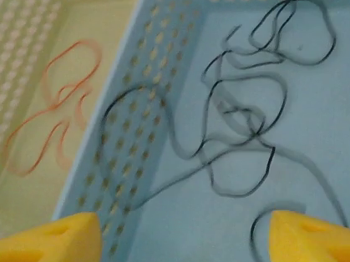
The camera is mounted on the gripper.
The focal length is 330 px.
Is the blue basket at pixel (165,29) to your left, gripper-wise?
Yes.

